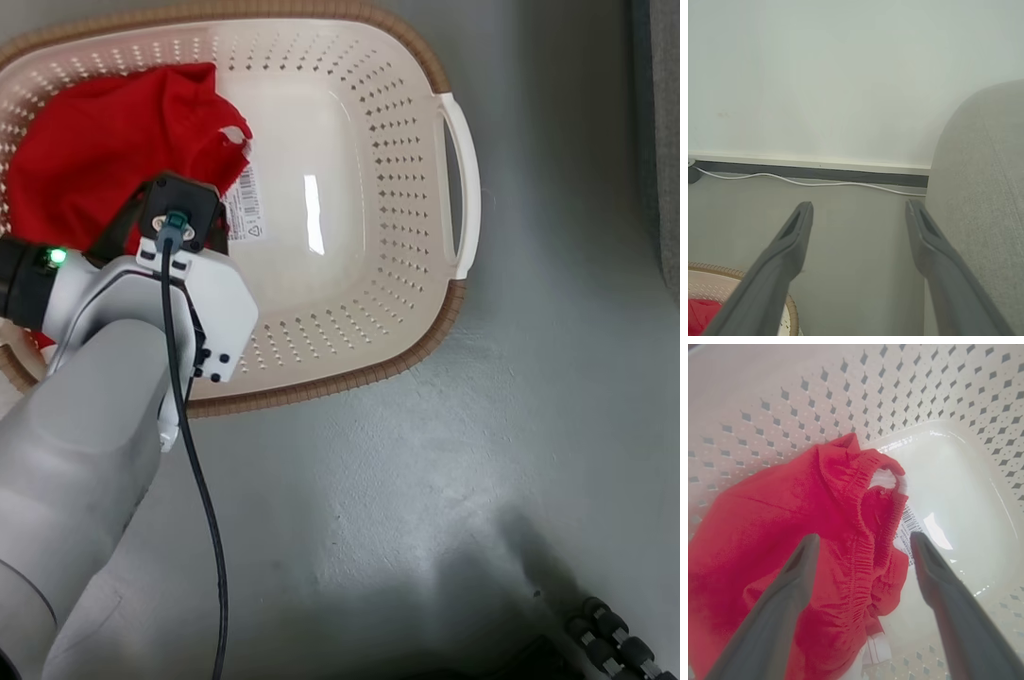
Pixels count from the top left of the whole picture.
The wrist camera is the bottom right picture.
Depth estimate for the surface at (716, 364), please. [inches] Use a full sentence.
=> The range from the camera to the surface at (716, 364) is 4.7 inches.
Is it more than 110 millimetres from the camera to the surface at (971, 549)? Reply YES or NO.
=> YES.
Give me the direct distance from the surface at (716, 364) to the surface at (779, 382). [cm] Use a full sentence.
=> The Euclidean distance from the surface at (716, 364) to the surface at (779, 382) measures 3.8 centimetres.
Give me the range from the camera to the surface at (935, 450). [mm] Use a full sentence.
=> The range from the camera to the surface at (935, 450) is 229 millimetres.
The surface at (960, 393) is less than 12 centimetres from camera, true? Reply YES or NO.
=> NO.
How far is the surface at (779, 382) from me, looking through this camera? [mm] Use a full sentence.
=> The range from the camera to the surface at (779, 382) is 149 millimetres.
